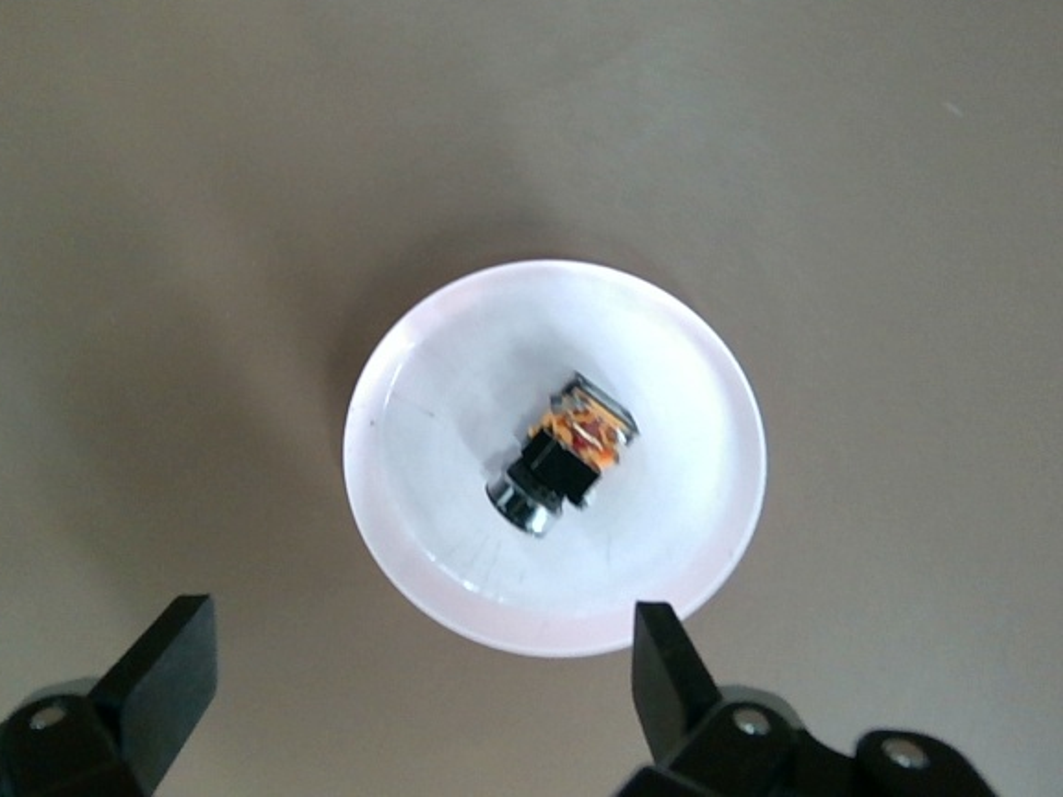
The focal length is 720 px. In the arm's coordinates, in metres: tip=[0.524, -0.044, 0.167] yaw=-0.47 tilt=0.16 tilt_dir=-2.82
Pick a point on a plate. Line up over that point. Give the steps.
Plate: at (450, 391)
Spot straight below the gripper: (491, 404)
Offset right in the image ≈ -0.019 m
Offset up in the image ≈ 0.006 m
Image right, in the arm's axes = (cos(yaw), sin(yaw)) = (cos(-0.47), sin(-0.47)) = (0.892, -0.453)
Image up, in the arm's axes = (-sin(yaw), cos(yaw)) = (0.453, 0.892)
Move = offset right × image right + offset up × image up = -0.019 × (0.892, -0.453) + 0.006 × (0.453, 0.892) = (-0.014, 0.014) m
New position = tip + move = (0.524, -0.044) + (-0.014, 0.014) = (0.510, -0.030) m
Distance to move = √((-0.014)² + 0.014²) = 0.01980 m
Lined up to begin with (within 0.02 m)? 0.01980 < 0.02, so yes
